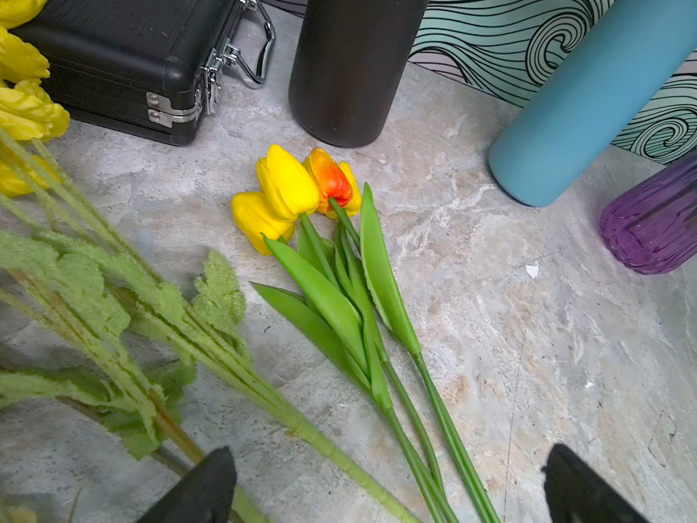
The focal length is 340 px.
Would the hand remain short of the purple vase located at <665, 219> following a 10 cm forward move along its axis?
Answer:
Yes.
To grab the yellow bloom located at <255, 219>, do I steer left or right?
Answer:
Left for the yellow bloom located at <255, 219>.
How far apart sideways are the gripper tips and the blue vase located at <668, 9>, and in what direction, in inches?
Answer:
For the blue vase located at <668, 9>: 8.6 in right.
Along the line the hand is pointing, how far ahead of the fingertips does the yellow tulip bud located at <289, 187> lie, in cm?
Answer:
The yellow tulip bud located at <289, 187> is 15.3 cm ahead.
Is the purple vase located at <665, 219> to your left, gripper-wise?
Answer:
No.
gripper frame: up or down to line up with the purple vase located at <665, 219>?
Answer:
To aim directly at the purple vase located at <665, 219>, the end effector must shift, in its own frame, down.
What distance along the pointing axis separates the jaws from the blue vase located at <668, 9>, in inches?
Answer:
About 10.3 in along the axis.
